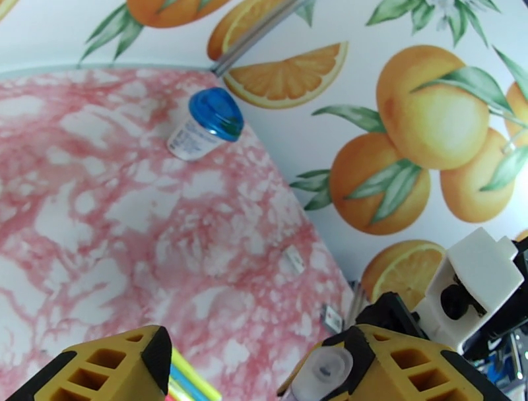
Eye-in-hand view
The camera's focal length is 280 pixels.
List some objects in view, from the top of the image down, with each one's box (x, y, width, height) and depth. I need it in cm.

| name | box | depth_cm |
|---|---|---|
| white cup with blue lid | [167, 88, 77, 73] | 37.8 |
| small white eraser | [282, 245, 24, 29] | 54.1 |
| yellow marker | [172, 348, 50, 53] | 26.9 |
| blue marker | [170, 365, 39, 36] | 25.7 |

